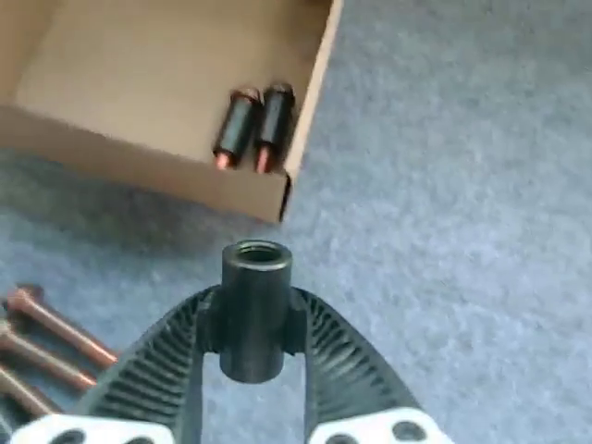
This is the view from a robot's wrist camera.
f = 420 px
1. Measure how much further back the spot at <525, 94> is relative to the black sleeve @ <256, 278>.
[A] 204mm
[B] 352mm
A
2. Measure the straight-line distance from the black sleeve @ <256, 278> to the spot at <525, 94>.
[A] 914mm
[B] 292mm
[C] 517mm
B
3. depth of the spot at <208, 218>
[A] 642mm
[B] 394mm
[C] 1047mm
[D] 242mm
D
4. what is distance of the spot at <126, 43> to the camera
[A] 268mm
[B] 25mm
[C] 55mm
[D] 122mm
A
